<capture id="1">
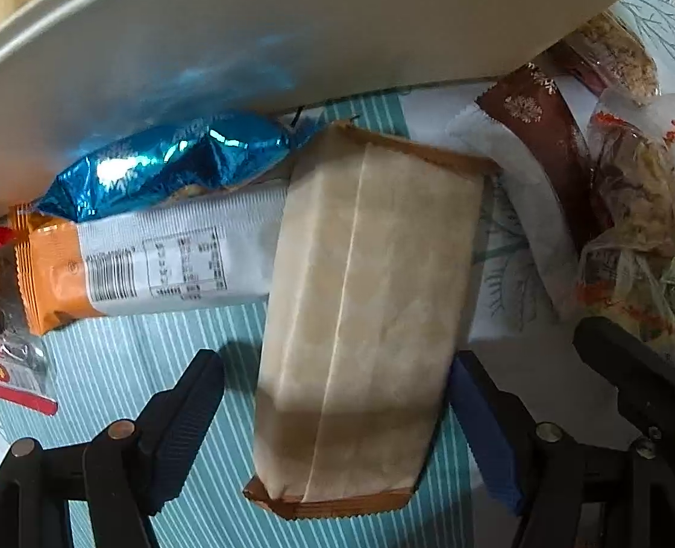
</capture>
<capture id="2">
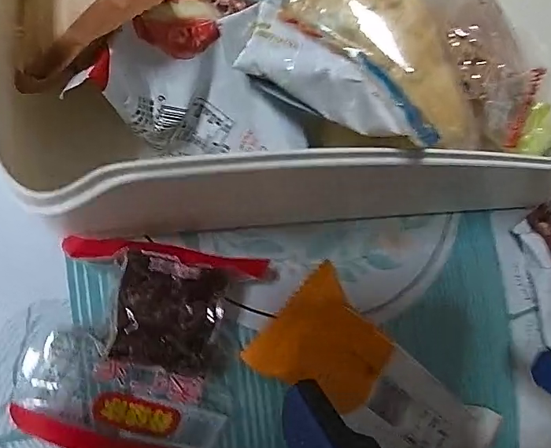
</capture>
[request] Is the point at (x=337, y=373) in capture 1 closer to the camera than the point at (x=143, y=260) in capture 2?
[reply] Yes.
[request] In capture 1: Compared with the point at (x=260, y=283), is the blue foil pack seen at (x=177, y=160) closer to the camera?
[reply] Yes.
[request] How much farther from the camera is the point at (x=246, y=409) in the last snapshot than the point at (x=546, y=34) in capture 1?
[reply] 112 millimetres.
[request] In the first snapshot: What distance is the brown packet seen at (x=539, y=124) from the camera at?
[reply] Around 99 millimetres.
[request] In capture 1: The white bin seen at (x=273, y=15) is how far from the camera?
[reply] Around 51 millimetres.
